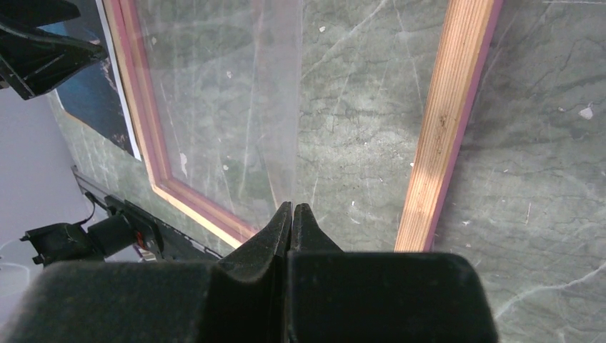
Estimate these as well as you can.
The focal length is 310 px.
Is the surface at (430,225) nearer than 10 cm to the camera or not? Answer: No
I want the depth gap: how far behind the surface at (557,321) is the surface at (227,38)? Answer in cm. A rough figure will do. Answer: 7 cm
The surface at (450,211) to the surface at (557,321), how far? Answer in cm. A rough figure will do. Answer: 8 cm
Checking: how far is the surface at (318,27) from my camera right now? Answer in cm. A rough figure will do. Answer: 18 cm
